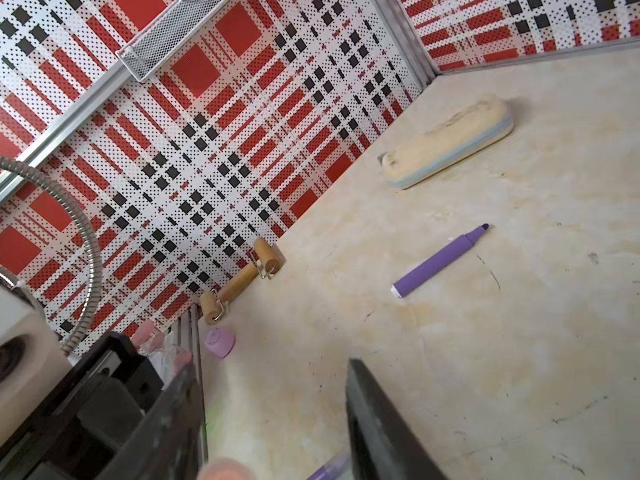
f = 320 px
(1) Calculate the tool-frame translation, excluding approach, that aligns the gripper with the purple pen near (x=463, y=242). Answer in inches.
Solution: Right: 8.1 in / down: 4.2 in.
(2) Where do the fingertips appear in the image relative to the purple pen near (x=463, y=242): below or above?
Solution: Below.
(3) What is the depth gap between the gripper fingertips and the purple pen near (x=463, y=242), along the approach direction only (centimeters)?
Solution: 23.5 cm.
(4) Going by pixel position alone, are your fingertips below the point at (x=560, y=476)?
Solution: No.
